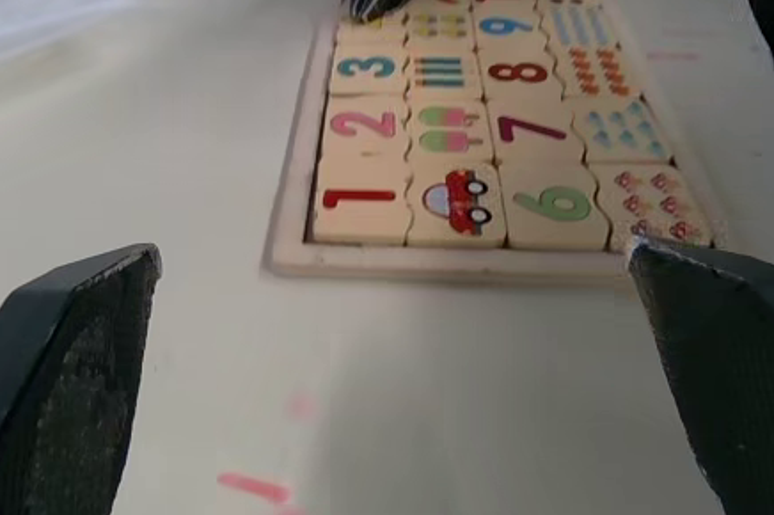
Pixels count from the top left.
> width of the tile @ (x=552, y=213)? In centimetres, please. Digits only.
2.7
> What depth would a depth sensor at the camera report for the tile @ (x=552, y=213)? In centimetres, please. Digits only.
20.2
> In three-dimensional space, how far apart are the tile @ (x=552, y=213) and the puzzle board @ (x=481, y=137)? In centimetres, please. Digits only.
4.0
